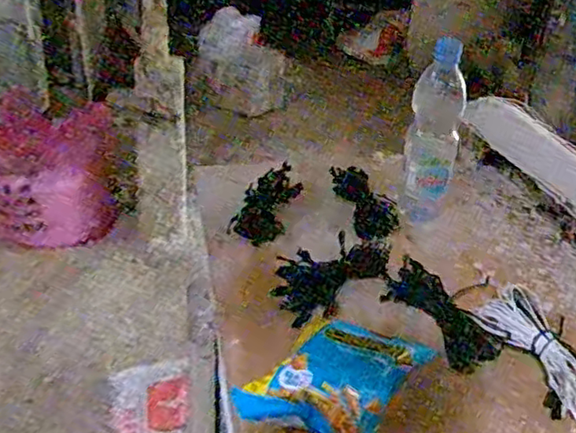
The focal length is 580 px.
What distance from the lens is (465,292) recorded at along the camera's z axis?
0.60 m

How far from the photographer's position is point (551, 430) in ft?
1.60

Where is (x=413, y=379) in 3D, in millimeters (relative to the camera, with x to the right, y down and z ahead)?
(122, 140, 520)

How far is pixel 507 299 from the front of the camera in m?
0.55

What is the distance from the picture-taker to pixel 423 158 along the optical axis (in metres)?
0.72

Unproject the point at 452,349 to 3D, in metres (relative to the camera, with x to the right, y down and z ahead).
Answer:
(0.170, 0.128, 0.563)

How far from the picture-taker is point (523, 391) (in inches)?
20.63

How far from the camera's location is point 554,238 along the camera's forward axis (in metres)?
0.73

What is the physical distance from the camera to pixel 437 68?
0.67 metres

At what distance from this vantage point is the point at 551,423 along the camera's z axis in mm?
495

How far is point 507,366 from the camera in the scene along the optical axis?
0.55 m
